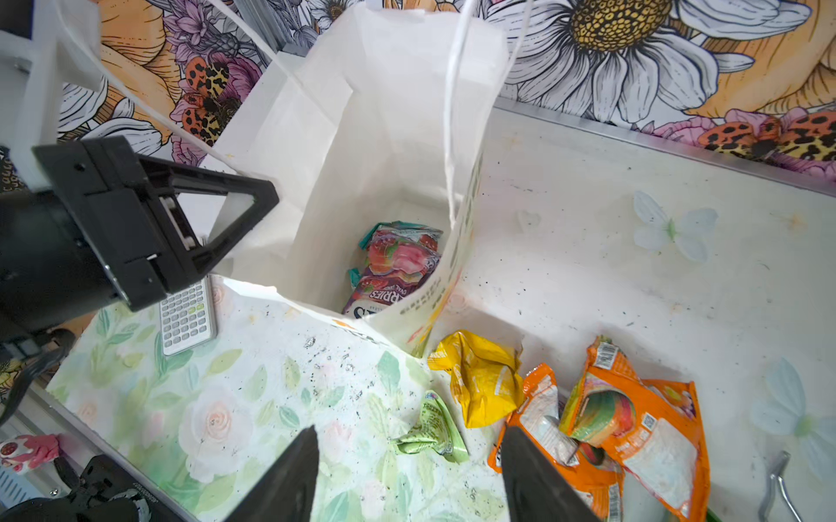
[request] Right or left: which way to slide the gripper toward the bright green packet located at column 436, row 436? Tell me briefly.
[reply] right
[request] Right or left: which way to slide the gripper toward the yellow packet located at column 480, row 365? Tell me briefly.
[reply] right
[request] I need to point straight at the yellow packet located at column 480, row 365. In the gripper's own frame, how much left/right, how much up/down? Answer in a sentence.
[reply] The sideways and vertical offset from the gripper's axis to the yellow packet located at column 480, row 365 is 79 millimetres right and 135 millimetres down.
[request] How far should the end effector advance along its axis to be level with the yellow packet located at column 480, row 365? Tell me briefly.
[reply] Something like 180 millimetres.
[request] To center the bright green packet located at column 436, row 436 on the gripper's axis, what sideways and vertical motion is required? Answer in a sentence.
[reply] It's 33 millimetres right and 204 millimetres down in the gripper's frame.
